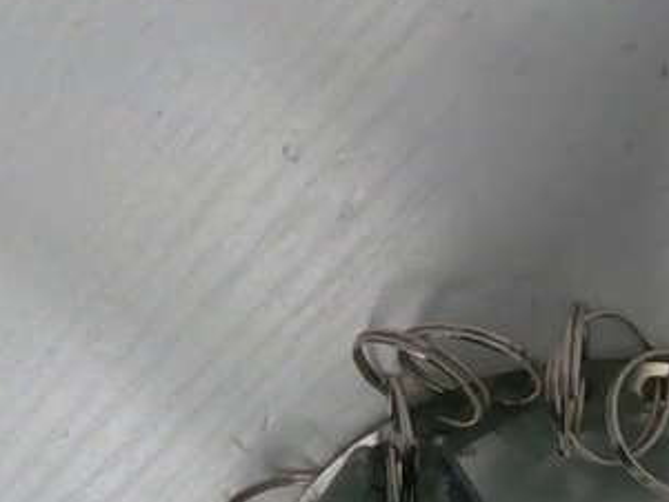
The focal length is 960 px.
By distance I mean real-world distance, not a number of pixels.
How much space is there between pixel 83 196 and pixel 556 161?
75mm

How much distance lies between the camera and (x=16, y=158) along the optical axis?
0.158m

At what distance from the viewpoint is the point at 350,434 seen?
0.525 ft

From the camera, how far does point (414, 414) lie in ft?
0.503

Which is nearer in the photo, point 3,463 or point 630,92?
point 630,92

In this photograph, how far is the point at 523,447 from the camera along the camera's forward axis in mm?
152

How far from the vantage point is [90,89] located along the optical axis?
0.151 meters

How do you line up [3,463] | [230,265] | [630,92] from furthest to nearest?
[3,463]
[230,265]
[630,92]

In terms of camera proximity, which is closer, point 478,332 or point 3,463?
point 478,332

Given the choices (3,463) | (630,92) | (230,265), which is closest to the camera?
(630,92)

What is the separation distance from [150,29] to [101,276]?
1.64 inches

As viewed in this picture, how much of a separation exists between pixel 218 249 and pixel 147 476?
4.8cm

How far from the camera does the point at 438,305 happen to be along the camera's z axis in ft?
0.485

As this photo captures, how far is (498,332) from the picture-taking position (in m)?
0.147

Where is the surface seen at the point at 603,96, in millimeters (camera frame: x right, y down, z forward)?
(37, -21, 131)

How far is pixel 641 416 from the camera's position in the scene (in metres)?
0.142

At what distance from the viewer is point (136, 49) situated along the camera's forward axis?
0.482 feet

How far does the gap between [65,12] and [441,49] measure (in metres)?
0.056

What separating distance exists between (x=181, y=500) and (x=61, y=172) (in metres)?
0.062

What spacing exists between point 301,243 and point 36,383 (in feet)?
0.192

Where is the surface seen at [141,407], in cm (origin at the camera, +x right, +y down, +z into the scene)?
(-3.4, 2.8, 16.9)

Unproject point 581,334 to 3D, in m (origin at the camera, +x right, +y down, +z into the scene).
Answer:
(0.037, 0.013, 0.141)
